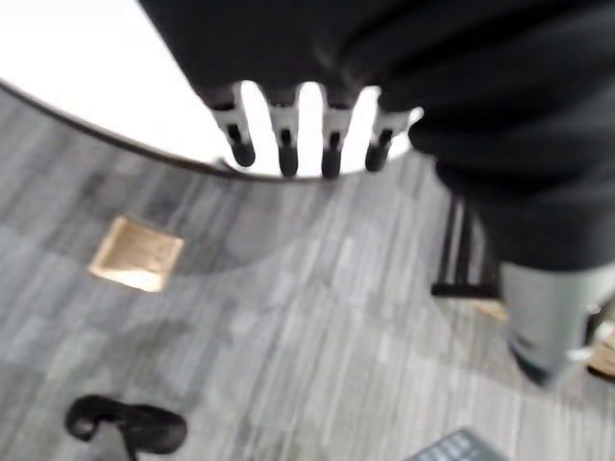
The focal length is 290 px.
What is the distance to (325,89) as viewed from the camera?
96 millimetres

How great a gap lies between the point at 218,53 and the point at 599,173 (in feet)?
0.253

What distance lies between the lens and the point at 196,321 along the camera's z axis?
590 mm

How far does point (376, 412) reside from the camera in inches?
29.88

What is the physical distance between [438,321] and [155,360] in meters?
0.760

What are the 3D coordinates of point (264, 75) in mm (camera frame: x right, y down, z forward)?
(-13, -42, 75)

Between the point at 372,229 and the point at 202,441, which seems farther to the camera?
the point at 372,229

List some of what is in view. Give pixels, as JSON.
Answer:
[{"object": "square brass plate", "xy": [137, 254]}]

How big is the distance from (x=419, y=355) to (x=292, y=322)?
412mm

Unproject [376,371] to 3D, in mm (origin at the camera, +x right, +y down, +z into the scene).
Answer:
(161, 351, 775)

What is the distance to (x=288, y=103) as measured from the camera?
10.3 centimetres

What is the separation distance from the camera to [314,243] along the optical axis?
2.408 feet

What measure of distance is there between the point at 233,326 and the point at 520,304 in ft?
2.011

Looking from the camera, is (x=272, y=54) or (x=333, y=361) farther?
(x=333, y=361)

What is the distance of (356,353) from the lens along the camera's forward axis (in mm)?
753

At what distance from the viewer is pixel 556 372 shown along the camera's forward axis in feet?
0.321

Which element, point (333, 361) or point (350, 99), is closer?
point (350, 99)

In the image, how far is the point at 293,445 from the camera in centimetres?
65.2
